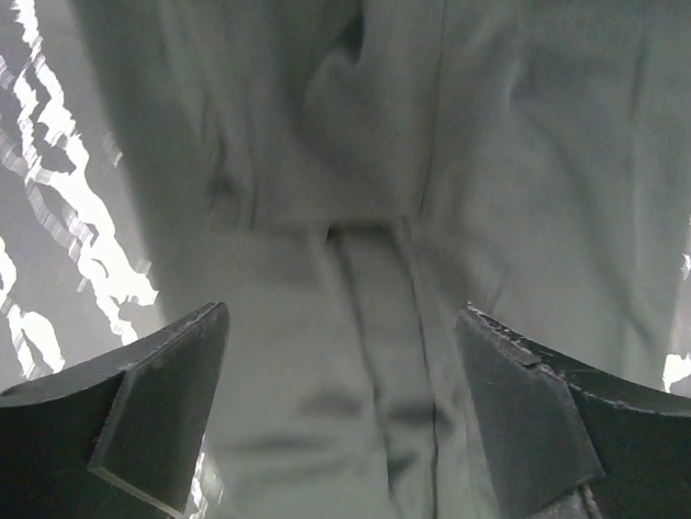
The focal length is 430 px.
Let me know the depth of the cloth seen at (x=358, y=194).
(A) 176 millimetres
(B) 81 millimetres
(A) 176 millimetres
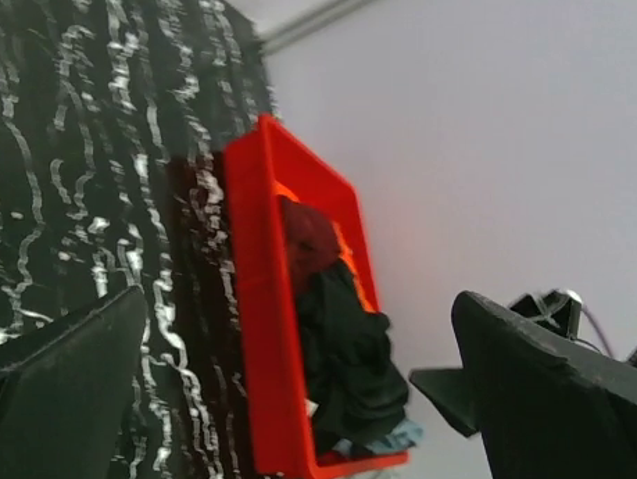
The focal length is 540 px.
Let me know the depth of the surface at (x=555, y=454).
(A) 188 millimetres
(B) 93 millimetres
(B) 93 millimetres
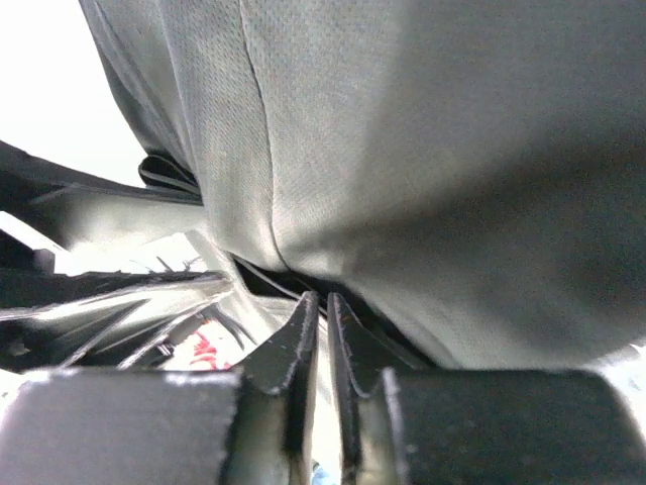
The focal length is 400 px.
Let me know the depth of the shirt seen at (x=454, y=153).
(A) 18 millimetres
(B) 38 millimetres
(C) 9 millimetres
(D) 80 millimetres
(D) 80 millimetres
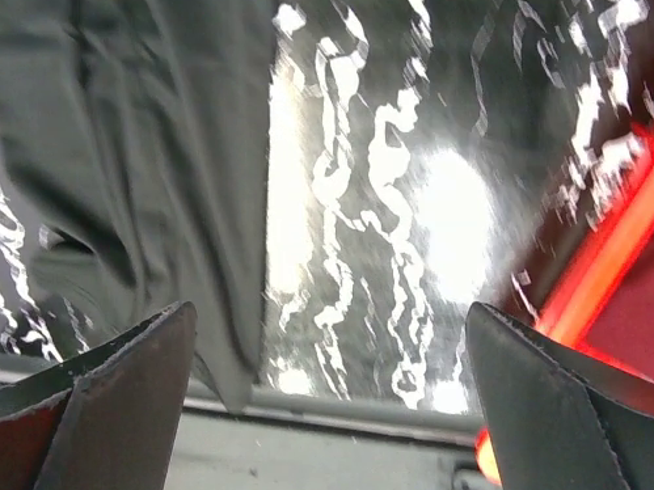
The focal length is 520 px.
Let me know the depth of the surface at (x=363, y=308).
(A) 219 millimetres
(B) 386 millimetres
(B) 386 millimetres
